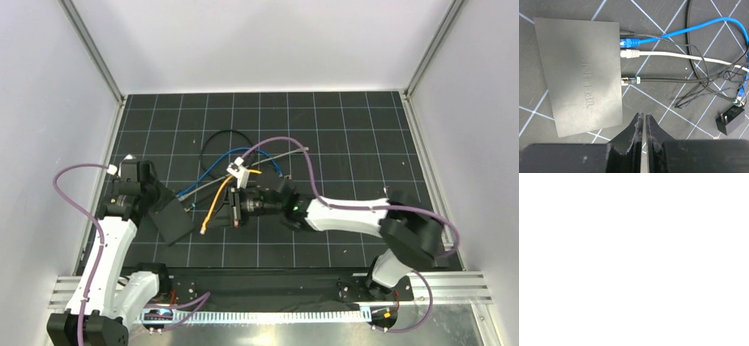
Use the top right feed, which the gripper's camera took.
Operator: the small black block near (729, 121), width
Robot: Looks like 5.1 centimeters.
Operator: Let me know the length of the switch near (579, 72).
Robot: 15.7 centimeters or so.
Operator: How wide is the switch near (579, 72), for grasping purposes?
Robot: I'd say 9.9 centimeters.
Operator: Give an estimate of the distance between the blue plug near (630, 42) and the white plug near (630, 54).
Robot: Roughly 1.8 centimeters.
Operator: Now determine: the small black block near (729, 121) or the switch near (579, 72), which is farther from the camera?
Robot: I'd go with the small black block.
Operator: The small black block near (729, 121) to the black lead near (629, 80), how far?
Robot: approx 29.5 centimeters
